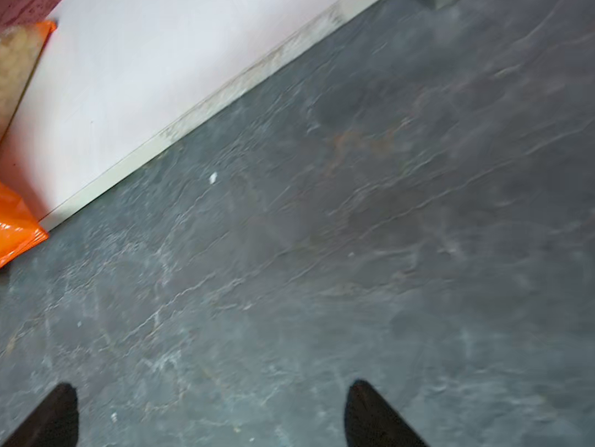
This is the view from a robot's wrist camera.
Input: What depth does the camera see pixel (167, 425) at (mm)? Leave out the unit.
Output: 246
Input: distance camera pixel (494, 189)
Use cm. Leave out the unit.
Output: 20.7
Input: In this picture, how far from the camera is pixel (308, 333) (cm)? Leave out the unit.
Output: 22.5
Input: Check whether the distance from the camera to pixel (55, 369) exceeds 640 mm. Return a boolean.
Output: false
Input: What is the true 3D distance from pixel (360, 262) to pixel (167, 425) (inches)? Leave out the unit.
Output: 6.4
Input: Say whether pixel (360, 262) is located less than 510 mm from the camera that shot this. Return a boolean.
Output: true
